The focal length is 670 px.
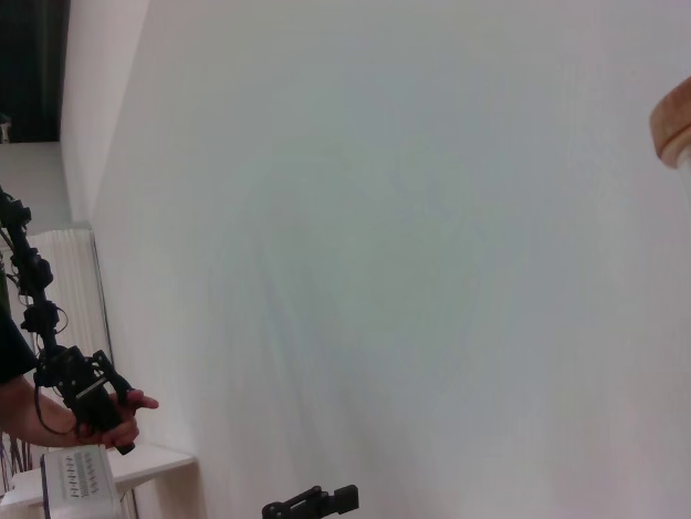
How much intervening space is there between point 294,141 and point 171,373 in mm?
901

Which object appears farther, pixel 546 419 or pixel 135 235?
pixel 135 235

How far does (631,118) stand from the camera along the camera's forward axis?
1.598ft

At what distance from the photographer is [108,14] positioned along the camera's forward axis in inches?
74.37

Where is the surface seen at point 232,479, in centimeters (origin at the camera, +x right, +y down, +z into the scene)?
(-22.0, 43.0, 131.8)

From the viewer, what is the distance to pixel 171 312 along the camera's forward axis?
159.4cm

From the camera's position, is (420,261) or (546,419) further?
(420,261)

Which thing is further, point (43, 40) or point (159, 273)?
point (43, 40)

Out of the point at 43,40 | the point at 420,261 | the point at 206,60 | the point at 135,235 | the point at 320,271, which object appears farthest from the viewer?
the point at 43,40

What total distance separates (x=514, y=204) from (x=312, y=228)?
1.264ft

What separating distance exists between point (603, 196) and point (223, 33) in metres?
0.81

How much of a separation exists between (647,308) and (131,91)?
1534mm

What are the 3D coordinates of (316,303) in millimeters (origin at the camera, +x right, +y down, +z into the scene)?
(-40, 62, 935)

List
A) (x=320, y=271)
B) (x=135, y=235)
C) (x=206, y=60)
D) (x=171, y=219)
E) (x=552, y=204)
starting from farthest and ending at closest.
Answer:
(x=135, y=235) → (x=171, y=219) → (x=206, y=60) → (x=320, y=271) → (x=552, y=204)

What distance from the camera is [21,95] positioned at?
379.3 cm

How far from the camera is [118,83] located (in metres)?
1.86

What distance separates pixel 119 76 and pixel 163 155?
444 millimetres

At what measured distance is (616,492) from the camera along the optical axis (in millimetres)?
528

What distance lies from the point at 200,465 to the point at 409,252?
0.98 meters

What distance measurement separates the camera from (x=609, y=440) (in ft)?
1.74

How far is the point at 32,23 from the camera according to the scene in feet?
11.36

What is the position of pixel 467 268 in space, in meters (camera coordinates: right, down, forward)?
(0.119, 0.009, 0.652)

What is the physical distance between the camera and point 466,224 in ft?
2.12
